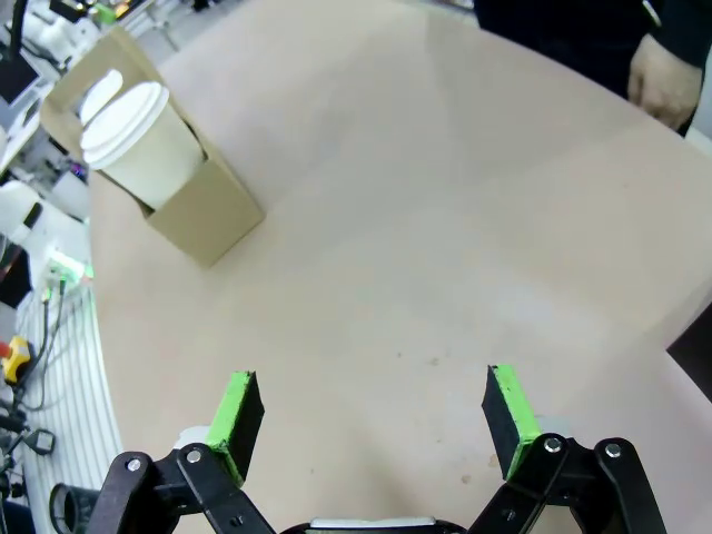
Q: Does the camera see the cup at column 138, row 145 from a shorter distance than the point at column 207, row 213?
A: Yes.
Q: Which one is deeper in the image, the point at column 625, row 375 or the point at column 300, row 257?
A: The point at column 300, row 257.
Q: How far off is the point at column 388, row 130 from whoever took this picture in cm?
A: About 39.3 centimeters.
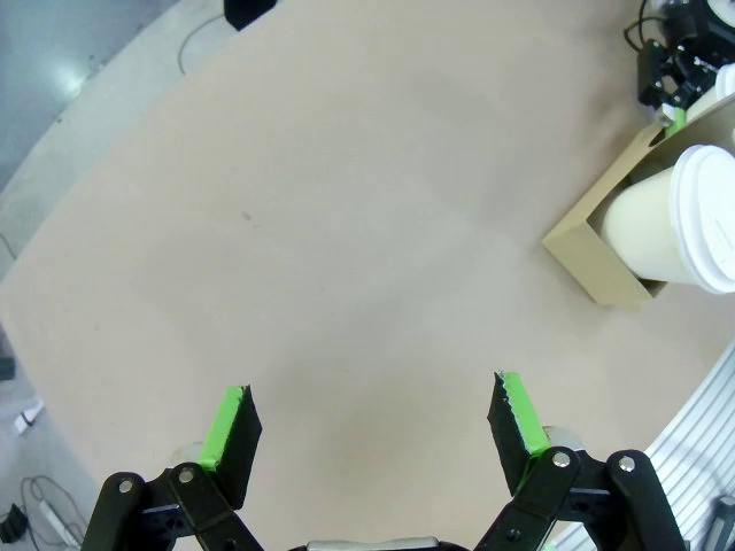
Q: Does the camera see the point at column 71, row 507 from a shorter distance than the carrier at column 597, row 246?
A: No.
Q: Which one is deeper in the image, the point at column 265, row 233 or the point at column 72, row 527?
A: The point at column 72, row 527.
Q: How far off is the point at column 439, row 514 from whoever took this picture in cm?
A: About 33.9 centimeters.
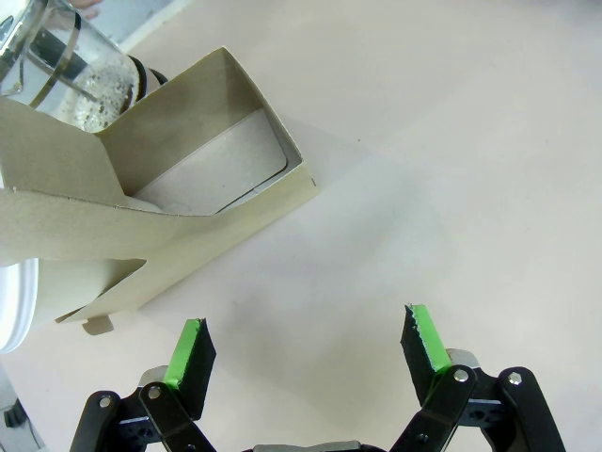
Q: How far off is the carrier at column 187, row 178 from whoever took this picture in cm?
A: About 25.7 centimeters.
